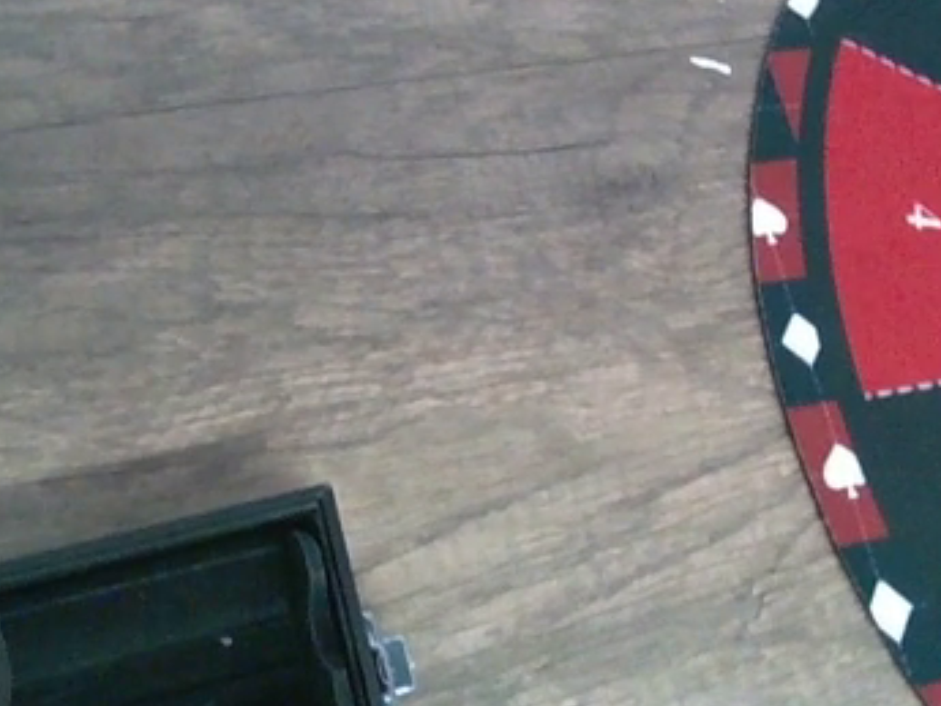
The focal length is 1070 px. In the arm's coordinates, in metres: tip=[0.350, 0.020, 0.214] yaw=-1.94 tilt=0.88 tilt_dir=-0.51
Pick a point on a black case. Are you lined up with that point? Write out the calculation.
Black case: at (203, 674)
Going straight down, the gripper lands at: (376, 697)
Offset right in the picture ≈ -0.042 m
Offset up in the picture ≈ 0.006 m
Picture right, in the arm's axes = (cos(yaw), sin(yaw)) = (cos(-1.94), sin(-1.94)) = (-0.361, -0.933)
Picture up, in the arm's axes = (-sin(yaw), cos(yaw)) = (0.933, -0.361)
Move = offset right × picture right + offset up × picture up = -0.042 × (-0.361, -0.933) + 0.006 × (0.933, -0.361) = (0.021, 0.037) m
Goal = tip + move = (0.350, 0.020) + (0.021, 0.037) = (0.371, 0.057) m
Distance to move = √(0.021² + 0.037²) = 0.043 m
Lined up (within 0.02 m)? 0.043 ≥ 0.02, so no
